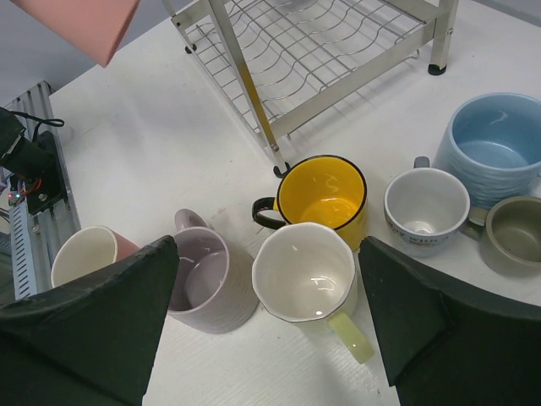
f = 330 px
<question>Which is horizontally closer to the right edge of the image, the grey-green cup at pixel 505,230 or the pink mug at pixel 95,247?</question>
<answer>The grey-green cup</answer>
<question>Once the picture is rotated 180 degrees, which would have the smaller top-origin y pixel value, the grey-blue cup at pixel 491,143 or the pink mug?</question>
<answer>The pink mug</answer>
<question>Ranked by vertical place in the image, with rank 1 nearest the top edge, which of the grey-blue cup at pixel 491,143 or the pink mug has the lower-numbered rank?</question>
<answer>The grey-blue cup</answer>
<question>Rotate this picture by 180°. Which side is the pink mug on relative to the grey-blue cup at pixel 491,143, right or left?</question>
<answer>Right</answer>
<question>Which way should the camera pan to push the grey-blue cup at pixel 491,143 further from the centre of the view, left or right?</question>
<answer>Left</answer>
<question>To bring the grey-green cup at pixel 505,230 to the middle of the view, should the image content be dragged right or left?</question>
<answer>Left</answer>
